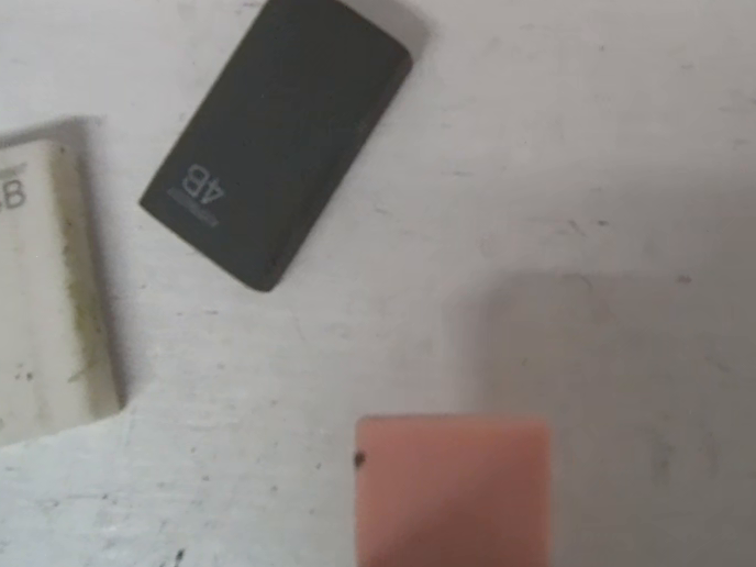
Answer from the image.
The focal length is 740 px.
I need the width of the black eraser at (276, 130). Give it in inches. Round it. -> approximately 1 in
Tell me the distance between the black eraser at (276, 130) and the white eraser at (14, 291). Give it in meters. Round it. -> approximately 0.05 m
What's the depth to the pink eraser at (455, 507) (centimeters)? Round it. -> approximately 9 cm
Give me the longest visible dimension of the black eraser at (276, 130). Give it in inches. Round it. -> approximately 2 in
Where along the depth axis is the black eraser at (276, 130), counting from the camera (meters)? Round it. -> approximately 0.12 m
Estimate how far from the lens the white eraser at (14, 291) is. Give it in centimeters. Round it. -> approximately 12 cm
